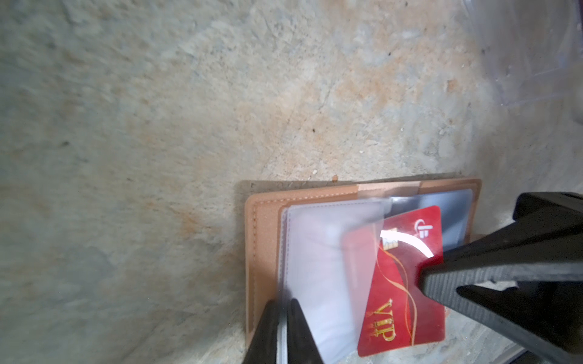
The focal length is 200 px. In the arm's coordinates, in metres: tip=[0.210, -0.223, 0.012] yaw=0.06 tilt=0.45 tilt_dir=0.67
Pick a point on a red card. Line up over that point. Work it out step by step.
Red card: pixel (404, 317)
Going straight down, the gripper lands at: (272, 298)
Error right in the image ~ 0.078 m
Error up in the image ~ -0.023 m
Image right, in the arm's axes = (cos(yaw), sin(yaw)) = (cos(0.06), sin(0.06)) = (0.998, 0.060)
Image up, in the arm's axes = (-sin(yaw), cos(yaw)) = (-0.060, 0.998)
Move = error right * image right + error up * image up = 0.078 * (0.998, 0.060) + (-0.023) * (-0.060, 0.998) = (0.079, -0.018) m
New position = tip + move = (0.210, -0.223) + (0.079, -0.018) = (0.289, -0.241) m
Distance to move = sqrt(0.079**2 + (-0.018)**2) = 0.081 m
Already lined up (within 0.02 m)? 0.081 >= 0.02, so no
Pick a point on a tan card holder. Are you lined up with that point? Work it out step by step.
Tan card holder: pixel (264, 205)
Going straight down, the gripper lands at: (272, 298)
Error right in the image ~ -0.005 m
Error up in the image ~ 0.047 m
Image right, in the arm's axes = (cos(yaw), sin(yaw)) = (cos(0.06), sin(0.06)) = (0.998, 0.060)
Image up, in the arm's axes = (-sin(yaw), cos(yaw)) = (-0.060, 0.998)
Move = error right * image right + error up * image up = -0.005 * (0.998, 0.060) + 0.047 * (-0.060, 0.998) = (-0.008, 0.047) m
New position = tip + move = (0.210, -0.223) + (-0.008, 0.047) = (0.202, -0.176) m
Distance to move = sqrt((-0.008)**2 + 0.047**2) = 0.048 m
Lined up (within 0.02 m)? 0.048 >= 0.02, so no
